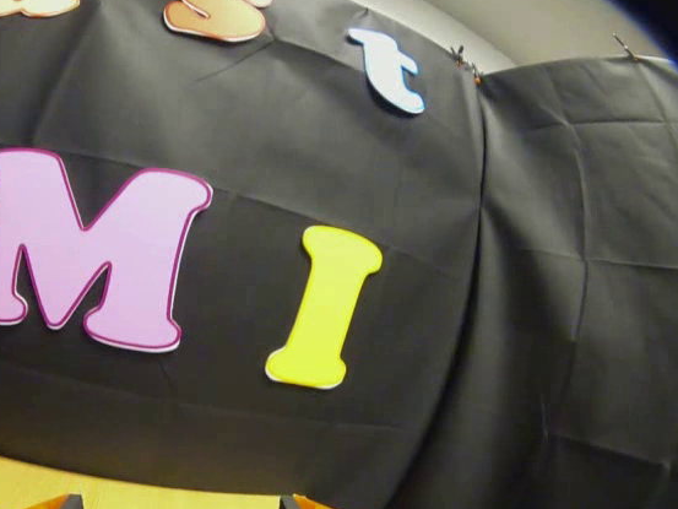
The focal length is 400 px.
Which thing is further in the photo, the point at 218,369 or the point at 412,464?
the point at 412,464

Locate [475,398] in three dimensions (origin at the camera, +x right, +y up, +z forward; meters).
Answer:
(0.329, -0.326, 0.796)

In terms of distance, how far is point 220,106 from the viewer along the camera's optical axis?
0.55 m

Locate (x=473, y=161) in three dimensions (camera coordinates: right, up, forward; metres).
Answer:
(0.330, 0.247, 0.863)

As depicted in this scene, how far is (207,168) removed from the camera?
1.758ft

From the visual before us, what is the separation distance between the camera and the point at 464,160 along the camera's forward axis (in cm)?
84.3

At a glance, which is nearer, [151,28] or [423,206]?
[151,28]

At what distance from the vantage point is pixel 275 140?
595 mm

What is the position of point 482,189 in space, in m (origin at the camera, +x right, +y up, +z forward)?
(0.349, 0.179, 0.880)

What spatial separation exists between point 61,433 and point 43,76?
2.125 ft

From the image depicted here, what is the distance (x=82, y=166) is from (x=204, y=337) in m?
0.33

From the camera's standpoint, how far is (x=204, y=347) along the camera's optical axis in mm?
530

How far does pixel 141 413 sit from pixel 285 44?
762 millimetres

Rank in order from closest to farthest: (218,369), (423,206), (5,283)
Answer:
(5,283) < (218,369) < (423,206)

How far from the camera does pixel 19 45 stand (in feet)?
1.28

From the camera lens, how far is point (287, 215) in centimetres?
59.7

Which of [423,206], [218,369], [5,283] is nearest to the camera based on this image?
[5,283]

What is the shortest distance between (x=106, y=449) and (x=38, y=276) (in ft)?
1.11

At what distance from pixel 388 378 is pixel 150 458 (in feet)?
1.49

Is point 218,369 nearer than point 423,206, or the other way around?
point 218,369

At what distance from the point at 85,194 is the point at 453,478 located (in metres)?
1.00

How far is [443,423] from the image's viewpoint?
78.6 cm

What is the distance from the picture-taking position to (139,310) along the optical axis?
47.9 centimetres
